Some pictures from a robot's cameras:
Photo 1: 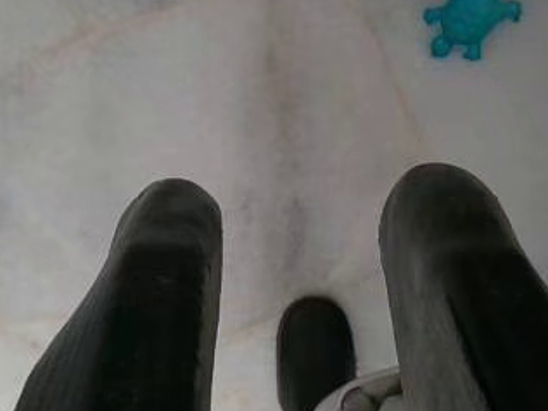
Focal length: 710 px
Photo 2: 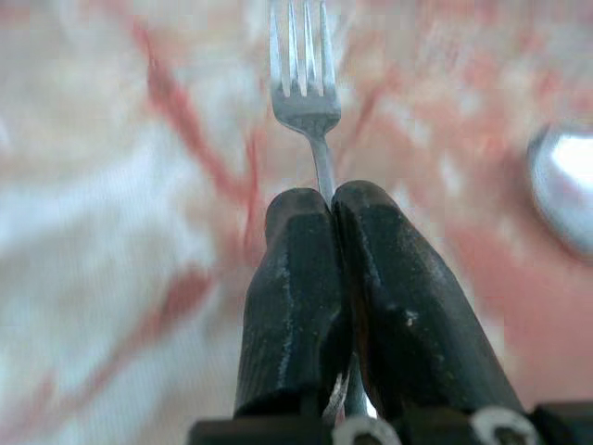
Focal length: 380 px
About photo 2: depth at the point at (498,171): 15.9 cm
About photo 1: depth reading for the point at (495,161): 65.9 cm
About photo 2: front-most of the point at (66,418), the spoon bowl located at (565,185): the point at (66,418)
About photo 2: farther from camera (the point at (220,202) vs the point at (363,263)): the point at (220,202)
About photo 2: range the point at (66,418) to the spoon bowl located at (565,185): 17.1 cm
